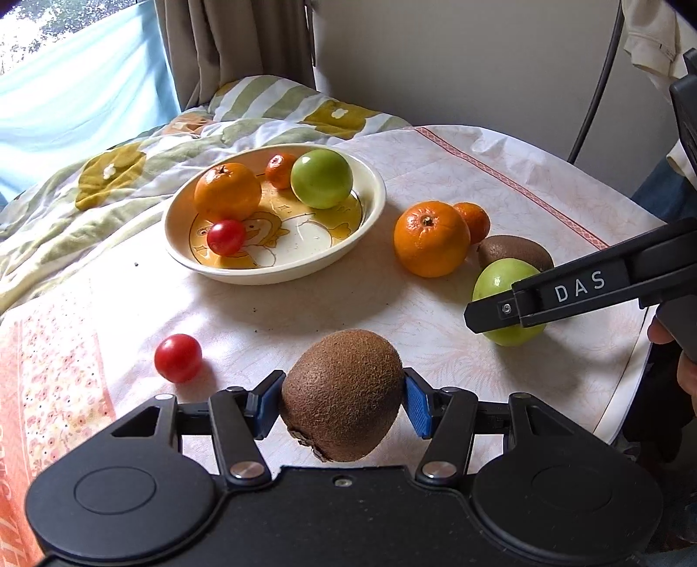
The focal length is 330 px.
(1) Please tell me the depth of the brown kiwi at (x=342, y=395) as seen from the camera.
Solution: roughly 4.7 inches
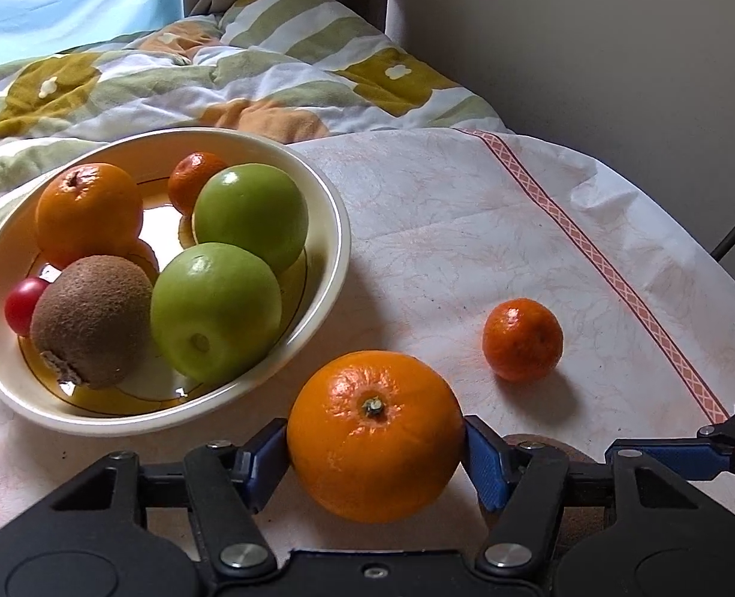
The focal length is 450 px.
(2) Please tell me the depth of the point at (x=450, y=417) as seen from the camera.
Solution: roughly 5.0 inches
